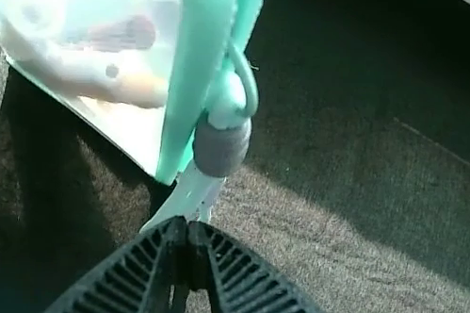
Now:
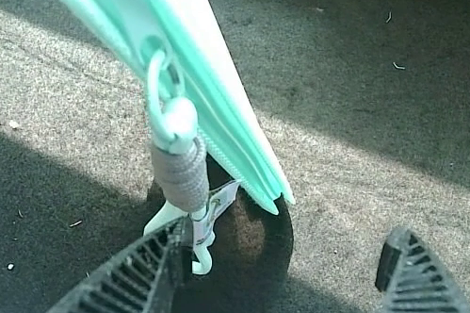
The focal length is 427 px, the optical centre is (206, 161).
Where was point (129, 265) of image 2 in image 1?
on the gripper
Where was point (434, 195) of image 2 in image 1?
[268, 198]
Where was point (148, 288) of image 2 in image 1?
on the gripper
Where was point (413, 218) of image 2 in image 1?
[247, 219]
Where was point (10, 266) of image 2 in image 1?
out of view
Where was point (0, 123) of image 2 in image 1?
out of view
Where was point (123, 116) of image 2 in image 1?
out of view
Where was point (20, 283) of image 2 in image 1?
out of view
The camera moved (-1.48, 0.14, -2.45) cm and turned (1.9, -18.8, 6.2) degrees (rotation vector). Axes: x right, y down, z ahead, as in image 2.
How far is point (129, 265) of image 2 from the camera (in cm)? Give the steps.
In image 1: it moves with the camera, so can't triangulate
Estimated depth: about 10.9 cm
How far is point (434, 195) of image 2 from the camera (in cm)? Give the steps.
In image 1: (268, 198)
Lens distortion: small
Corrected for the turn = (268, 198) rotated by (-1.9, 18.8, -6.2) degrees = (430, 201)
Parallax in y = 201 - 195 = 6 px, too small to triangulate
Estimated depth: about 26.8 cm
